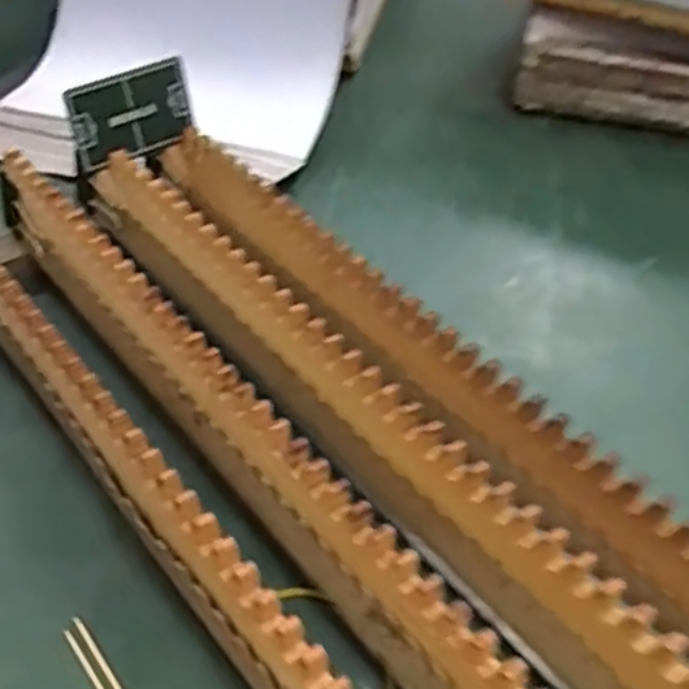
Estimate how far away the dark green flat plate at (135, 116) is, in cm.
57.4
